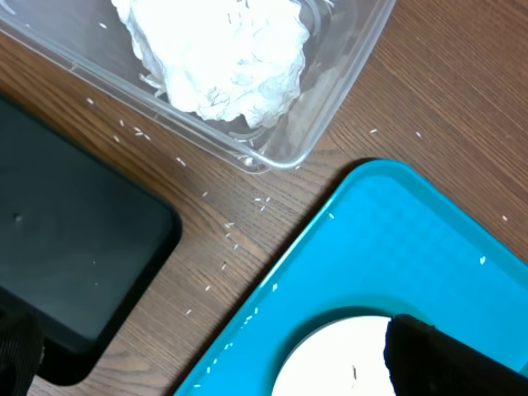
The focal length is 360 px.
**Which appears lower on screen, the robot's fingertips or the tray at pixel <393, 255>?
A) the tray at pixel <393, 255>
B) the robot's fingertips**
B)

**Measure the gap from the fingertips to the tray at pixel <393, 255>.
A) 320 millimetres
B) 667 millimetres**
A)

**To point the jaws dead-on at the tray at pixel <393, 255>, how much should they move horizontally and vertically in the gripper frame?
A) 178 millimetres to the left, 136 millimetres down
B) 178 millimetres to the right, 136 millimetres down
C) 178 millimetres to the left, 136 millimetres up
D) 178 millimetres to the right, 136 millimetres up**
B)

